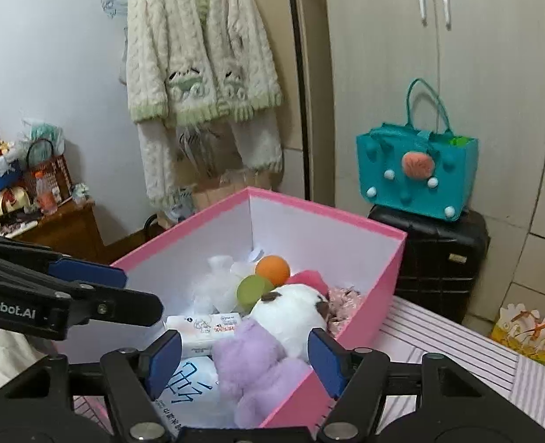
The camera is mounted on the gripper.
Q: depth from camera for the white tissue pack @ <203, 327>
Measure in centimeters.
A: Relative to the camera, the white tissue pack @ <203, 327> sits at a depth of 29.8cm.
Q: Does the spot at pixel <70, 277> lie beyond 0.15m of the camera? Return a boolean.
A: True
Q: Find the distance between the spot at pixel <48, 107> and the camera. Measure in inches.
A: The spot at pixel <48, 107> lies at roughly 45.8in from the camera.
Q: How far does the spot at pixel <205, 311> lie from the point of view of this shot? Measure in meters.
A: Measured from the camera, the spot at pixel <205, 311> is 0.349m away.
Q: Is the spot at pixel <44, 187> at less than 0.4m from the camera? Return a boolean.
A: False
